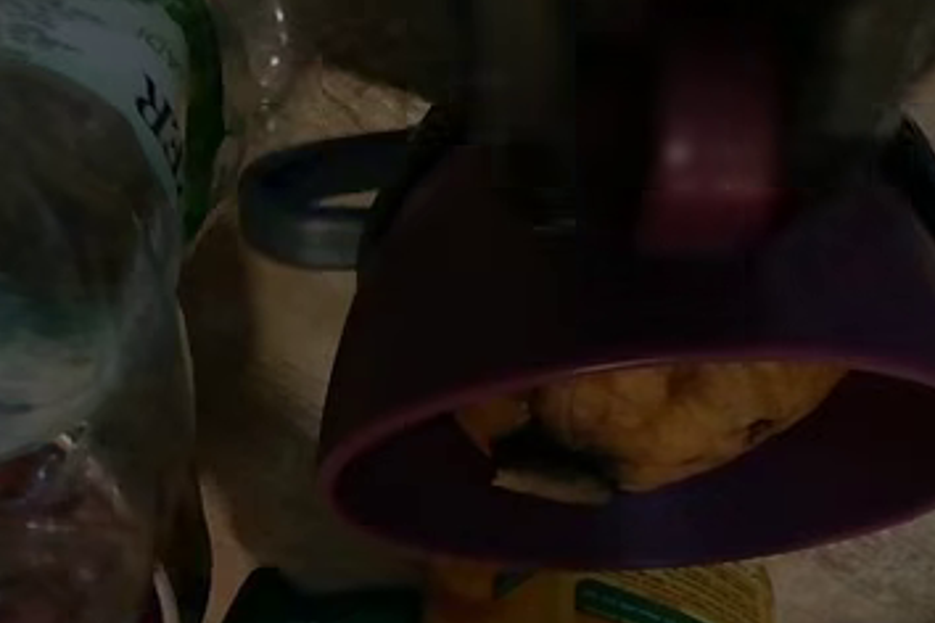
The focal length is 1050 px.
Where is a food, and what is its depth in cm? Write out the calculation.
Pixel: (579, 439)
Edges: (491, 454), (829, 393)
Apparent size = sqrt((829 - 491)^2 + (454 - 393)^2) = 343 px
Real size: about 6.4 cm
Depth = focal length * real size / apparent size = 1050 * 6.4 / 343 = 19.6 cm
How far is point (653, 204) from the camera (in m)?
0.09
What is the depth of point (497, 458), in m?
0.20
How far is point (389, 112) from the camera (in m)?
0.22
